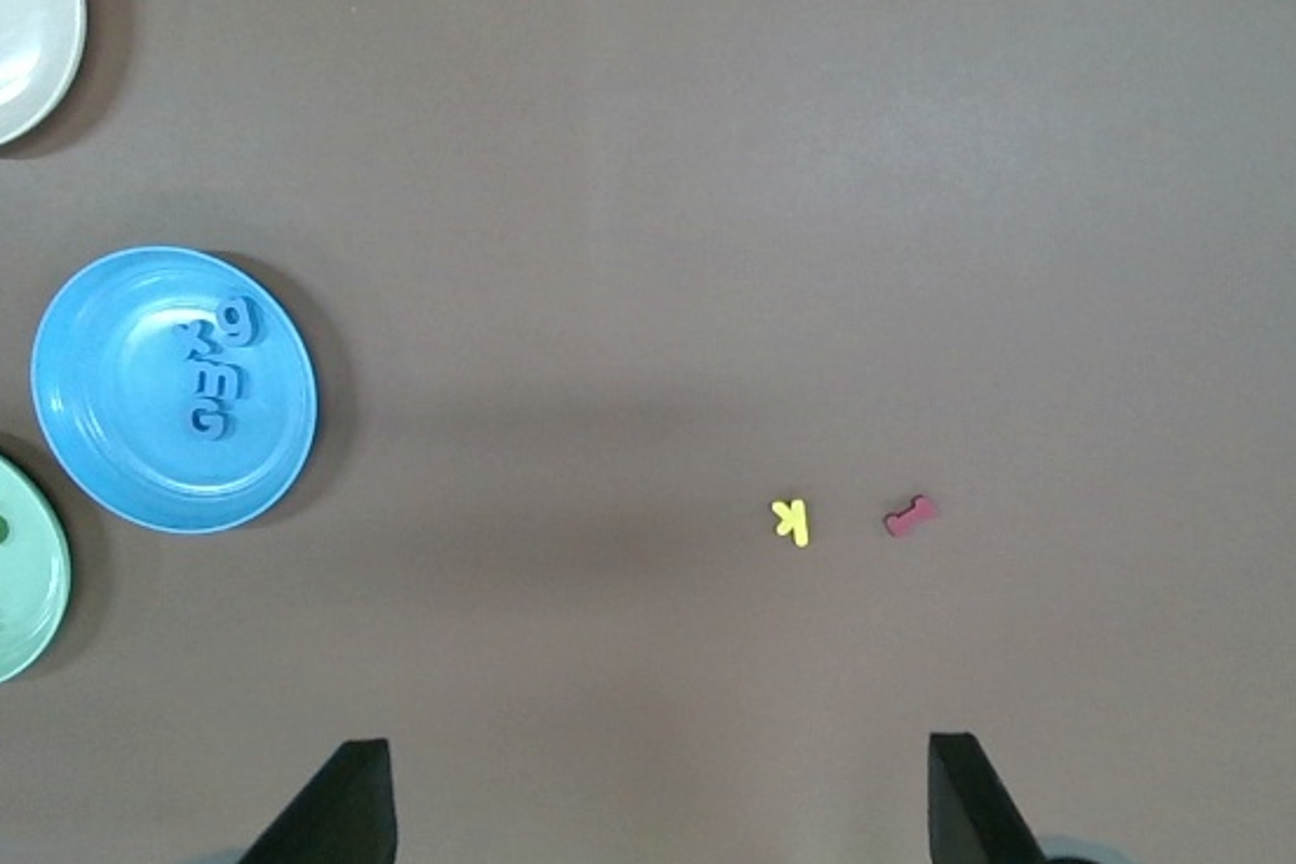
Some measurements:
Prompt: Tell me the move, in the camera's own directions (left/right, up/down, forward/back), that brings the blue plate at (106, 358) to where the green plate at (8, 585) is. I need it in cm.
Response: left by 10 centimetres, then down by 16 centimetres, then forward by 4 centimetres

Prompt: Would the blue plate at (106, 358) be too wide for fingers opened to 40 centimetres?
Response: no

